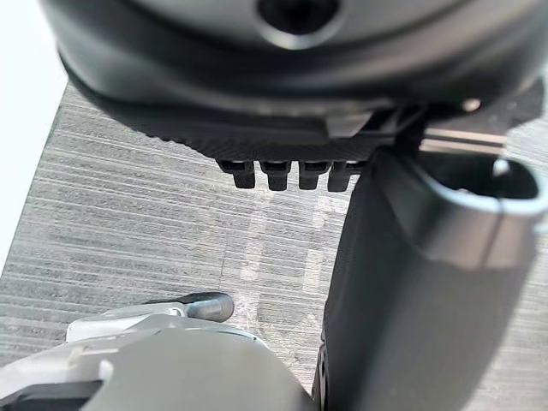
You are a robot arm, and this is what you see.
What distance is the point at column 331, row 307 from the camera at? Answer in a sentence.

The distance from the camera to the point at column 331, row 307 is 75 millimeters.

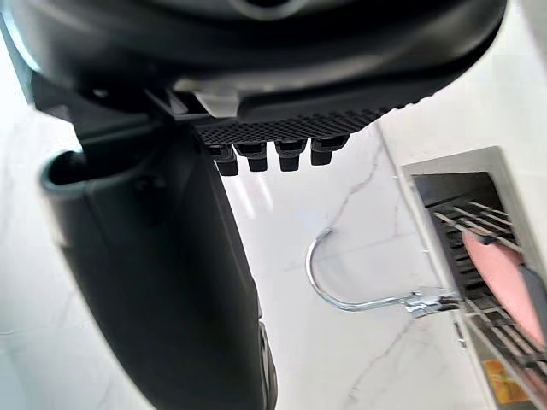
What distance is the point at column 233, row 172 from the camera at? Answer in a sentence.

The distance from the camera to the point at column 233, row 172 is 133 millimeters.

